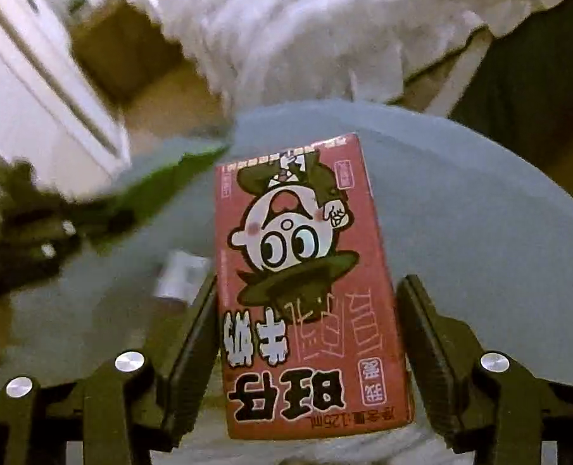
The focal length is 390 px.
(1) Estimate the distance from the camera to the red milk carton seen at (304, 277). Use meters.
Solution: 0.106 metres
(2) how much further is point (477, 151) than the table seen at (506, 251) from the cam
Use meters.
Solution: 0.037 metres
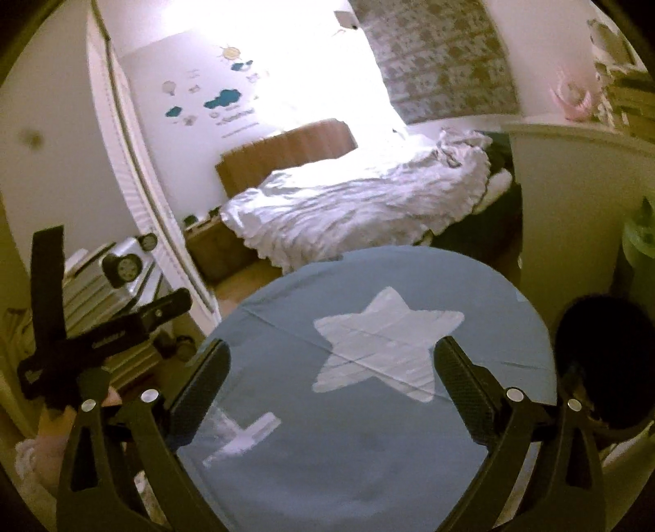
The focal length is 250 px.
(3) Estimate the distance from the camera to point (267, 418). Use meters.
Solution: 0.273 metres
(4) how much further is point (445, 188) than point (306, 317) from the cam
Use meters.
Solution: 0.485 metres
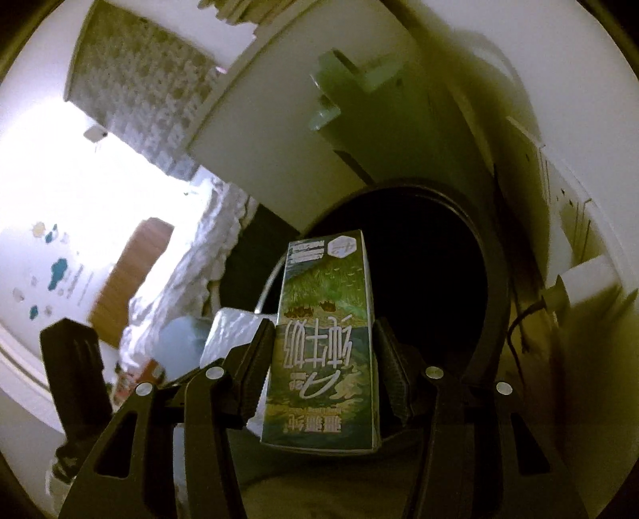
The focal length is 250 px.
(5) Estimate the distance from the camera to point (134, 115). Use meters.
Solution: 1.374 metres
